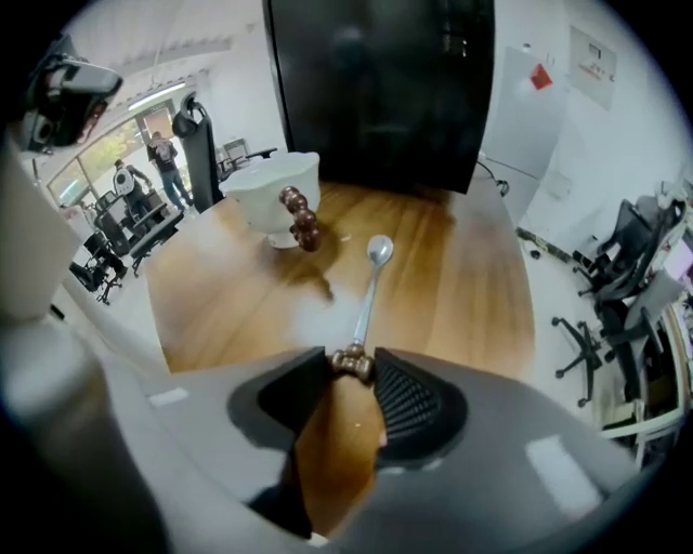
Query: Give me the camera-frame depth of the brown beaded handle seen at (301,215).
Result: 11 centimeters
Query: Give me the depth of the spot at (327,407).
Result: 9 centimeters
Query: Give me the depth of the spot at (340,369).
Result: 11 centimeters
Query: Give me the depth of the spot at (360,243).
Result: 18 centimeters
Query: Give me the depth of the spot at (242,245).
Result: 20 centimeters
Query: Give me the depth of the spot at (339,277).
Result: 16 centimeters
